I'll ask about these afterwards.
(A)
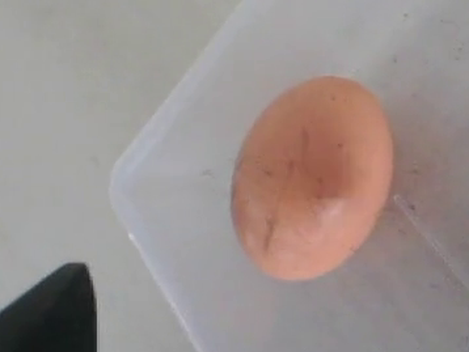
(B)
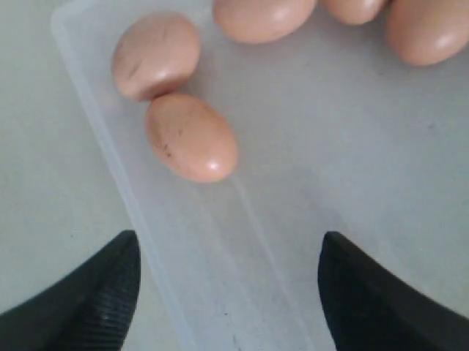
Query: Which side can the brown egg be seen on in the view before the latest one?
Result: right
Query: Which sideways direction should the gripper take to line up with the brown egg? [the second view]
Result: left
